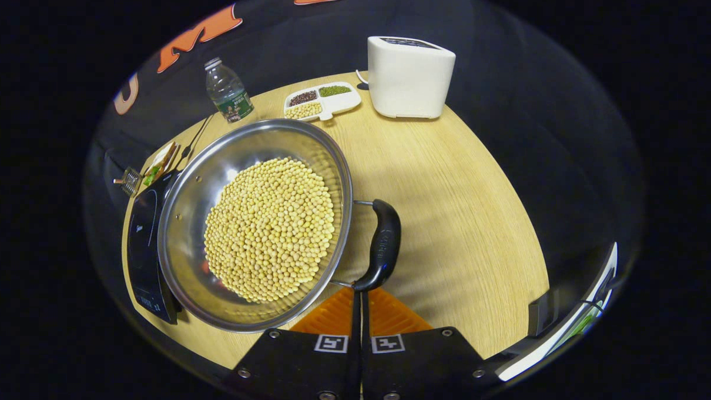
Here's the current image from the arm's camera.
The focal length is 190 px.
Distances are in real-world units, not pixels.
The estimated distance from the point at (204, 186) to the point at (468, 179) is 14.9 inches.
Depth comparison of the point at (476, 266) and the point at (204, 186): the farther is the point at (204, 186).
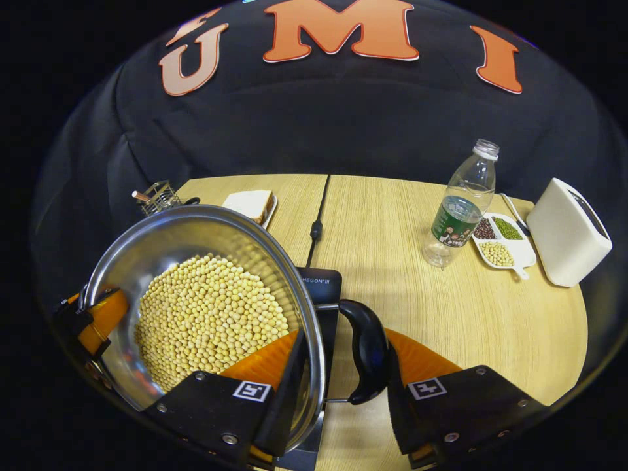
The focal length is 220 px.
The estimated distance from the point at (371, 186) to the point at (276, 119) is 12.8 inches.
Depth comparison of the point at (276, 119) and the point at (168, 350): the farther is the point at (276, 119).
